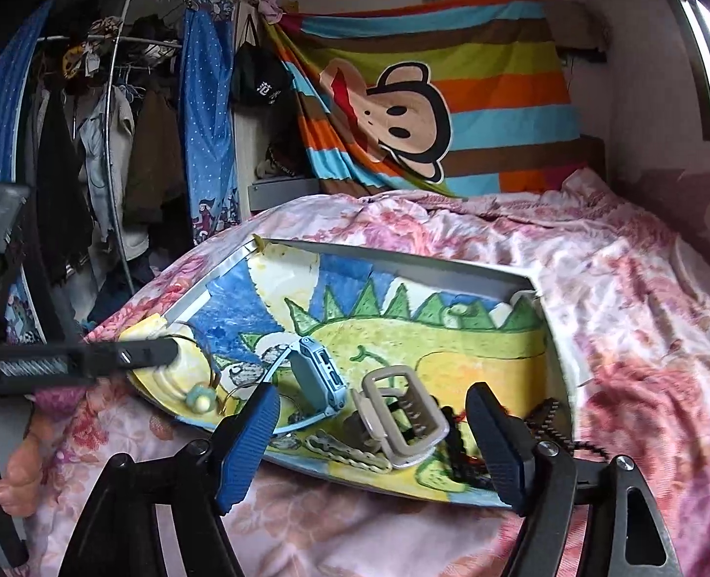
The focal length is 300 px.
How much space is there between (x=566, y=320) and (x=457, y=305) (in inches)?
6.25

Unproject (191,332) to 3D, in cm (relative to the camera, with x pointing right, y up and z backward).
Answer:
(-16.1, -4.1, -26.3)

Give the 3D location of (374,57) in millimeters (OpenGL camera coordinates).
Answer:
(79, 1185, -1198)

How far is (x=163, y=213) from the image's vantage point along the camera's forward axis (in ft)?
2.973

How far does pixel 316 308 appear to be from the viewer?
12.24 inches

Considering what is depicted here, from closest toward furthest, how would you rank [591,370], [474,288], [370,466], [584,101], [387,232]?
[370,466] → [591,370] → [474,288] → [387,232] → [584,101]

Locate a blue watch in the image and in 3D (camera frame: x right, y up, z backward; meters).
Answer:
[314, 374], at (-0.026, -0.054, -0.184)

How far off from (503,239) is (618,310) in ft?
1.117

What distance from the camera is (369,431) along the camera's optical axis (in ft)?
0.498

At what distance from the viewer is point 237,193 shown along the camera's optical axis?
4.274ft

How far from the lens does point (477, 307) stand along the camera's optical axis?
0.962 feet

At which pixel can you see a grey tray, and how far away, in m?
[407,267], 0.342 m

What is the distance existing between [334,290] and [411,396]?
17.9 cm

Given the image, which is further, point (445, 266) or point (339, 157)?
point (339, 157)

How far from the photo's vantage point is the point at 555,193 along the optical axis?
1153mm

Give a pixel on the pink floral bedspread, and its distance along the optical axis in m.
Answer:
(612,321), 0.291 m

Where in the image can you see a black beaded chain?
(553, 409)

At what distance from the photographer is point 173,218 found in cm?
100.0

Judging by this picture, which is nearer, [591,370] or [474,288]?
[591,370]

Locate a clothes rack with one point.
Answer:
(108,124)

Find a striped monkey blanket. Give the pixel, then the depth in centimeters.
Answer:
(417, 100), 129.2 centimeters

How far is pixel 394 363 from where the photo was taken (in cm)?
24.4

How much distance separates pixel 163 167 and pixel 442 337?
1047 millimetres
